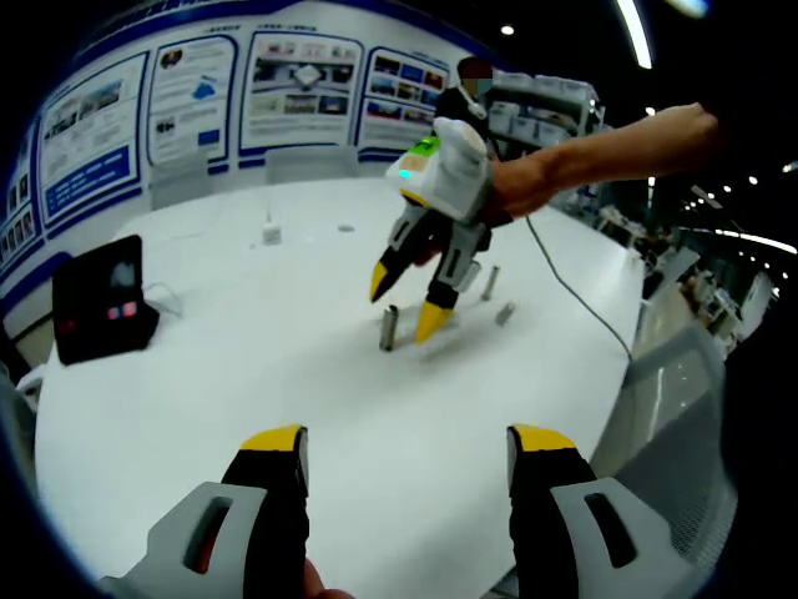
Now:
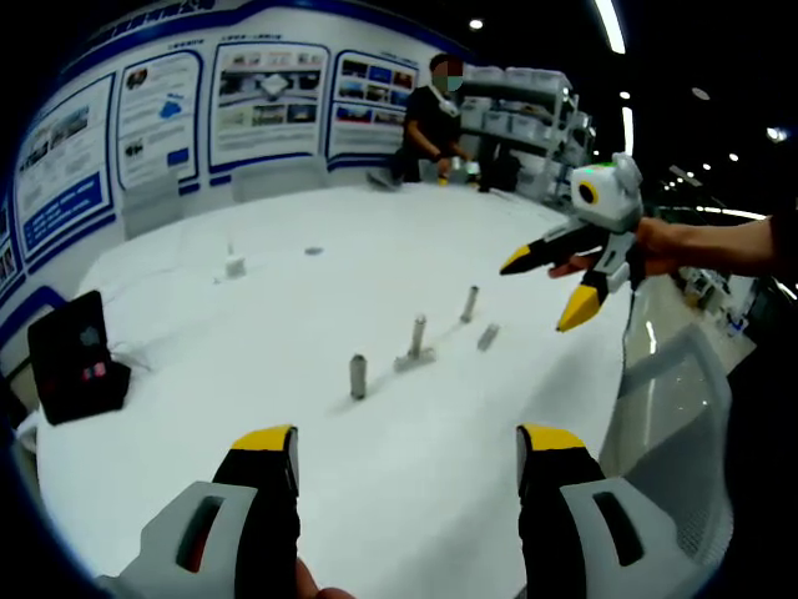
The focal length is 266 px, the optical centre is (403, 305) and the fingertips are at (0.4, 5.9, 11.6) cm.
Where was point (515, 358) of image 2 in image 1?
[530, 337]
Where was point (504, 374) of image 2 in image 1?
[519, 347]
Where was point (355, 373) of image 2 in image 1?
[386, 323]
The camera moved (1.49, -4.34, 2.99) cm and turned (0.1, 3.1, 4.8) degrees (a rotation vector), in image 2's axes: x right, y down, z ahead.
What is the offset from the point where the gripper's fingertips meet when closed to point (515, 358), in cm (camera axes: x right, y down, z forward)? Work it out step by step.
Same point in image 1: (530, 337)
Lens distortion: too large to triangulate
Depth by eye ≈ 33.6 cm
Right of the camera ≈ 15.4 cm
Down from the camera ≈ 7.2 cm
From the fingertips = (right, down, depth) - fingertips = (15.4, 7.2, 33.6) - (0.4, 5.9, 11.6) = (15.0, 1.3, 22.0) cm
Between the fingers? no
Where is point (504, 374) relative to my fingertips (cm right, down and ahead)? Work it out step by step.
Same point in image 1: (519, 347)
Lens distortion: too large to triangulate
Depth by eye ≈ 31.0 cm
Right of the camera ≈ 12.8 cm
Down from the camera ≈ 8.7 cm
From the fingertips = (right, down, depth) - fingertips = (12.8, 8.7, 31.0) - (0.4, 5.9, 11.6) = (12.4, 2.8, 19.4) cm
Between the fingers? no
